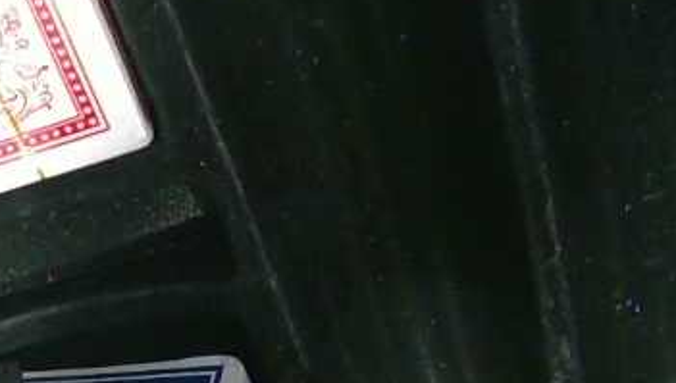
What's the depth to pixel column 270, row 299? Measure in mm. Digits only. 148
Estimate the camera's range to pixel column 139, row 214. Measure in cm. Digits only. 14.3
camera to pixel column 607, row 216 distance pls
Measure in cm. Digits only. 14.7
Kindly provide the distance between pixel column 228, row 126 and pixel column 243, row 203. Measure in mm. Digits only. 14
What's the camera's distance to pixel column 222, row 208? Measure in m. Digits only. 0.142
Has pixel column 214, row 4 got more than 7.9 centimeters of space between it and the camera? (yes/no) Yes
